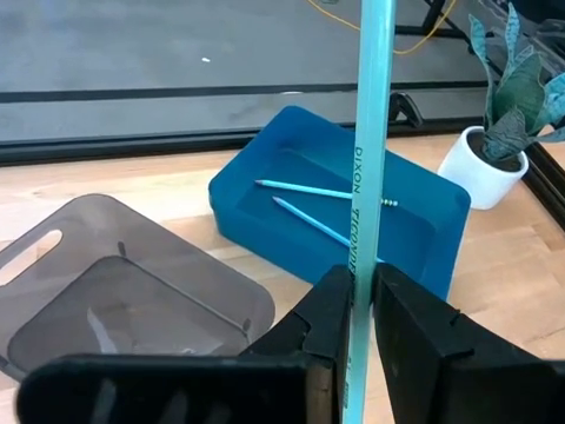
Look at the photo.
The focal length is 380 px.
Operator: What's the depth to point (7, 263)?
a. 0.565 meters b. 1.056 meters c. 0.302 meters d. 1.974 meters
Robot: c. 0.302 meters
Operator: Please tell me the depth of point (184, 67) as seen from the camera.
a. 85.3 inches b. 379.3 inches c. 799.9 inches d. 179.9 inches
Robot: a. 85.3 inches
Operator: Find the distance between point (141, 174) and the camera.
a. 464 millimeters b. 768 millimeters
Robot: a. 464 millimeters
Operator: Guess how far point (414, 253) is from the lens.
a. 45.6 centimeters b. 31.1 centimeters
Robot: a. 45.6 centimeters
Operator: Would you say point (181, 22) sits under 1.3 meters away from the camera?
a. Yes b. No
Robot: b. No
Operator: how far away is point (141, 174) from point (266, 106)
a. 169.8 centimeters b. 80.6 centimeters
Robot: a. 169.8 centimeters
